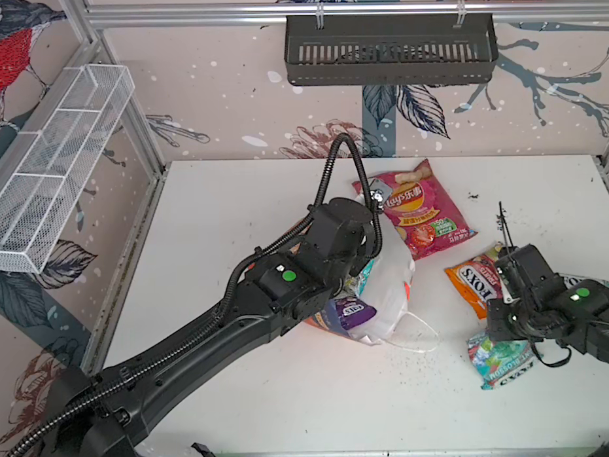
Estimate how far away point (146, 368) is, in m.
0.443
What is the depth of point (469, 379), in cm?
87.4
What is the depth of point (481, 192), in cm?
117.4
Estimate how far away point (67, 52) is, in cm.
94.1
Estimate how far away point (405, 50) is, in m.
1.076
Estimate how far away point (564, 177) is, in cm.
119.8
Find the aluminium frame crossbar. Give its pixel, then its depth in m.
(94, 16), 0.942 m
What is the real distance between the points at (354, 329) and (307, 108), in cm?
56.2
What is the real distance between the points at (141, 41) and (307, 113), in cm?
39.1
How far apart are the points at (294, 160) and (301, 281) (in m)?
0.762
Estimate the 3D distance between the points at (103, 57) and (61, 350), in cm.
59.1
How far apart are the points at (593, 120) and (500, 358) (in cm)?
68.4
